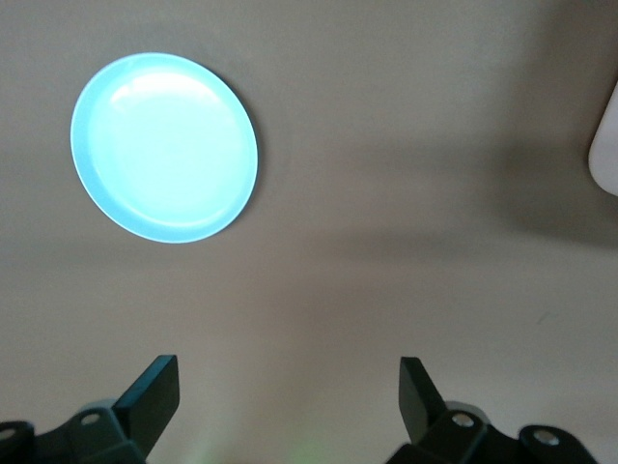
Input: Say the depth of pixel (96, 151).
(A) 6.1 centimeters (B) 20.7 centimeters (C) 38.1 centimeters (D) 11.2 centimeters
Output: (C)
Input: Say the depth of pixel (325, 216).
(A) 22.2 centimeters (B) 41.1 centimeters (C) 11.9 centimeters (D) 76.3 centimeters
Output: (B)
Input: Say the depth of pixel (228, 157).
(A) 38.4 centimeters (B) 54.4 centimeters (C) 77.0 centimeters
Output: (A)
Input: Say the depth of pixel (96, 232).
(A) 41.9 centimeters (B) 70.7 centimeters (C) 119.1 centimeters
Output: (A)
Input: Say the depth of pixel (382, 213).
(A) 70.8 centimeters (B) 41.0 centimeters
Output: (B)
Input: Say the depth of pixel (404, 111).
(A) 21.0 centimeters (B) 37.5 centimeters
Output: (B)
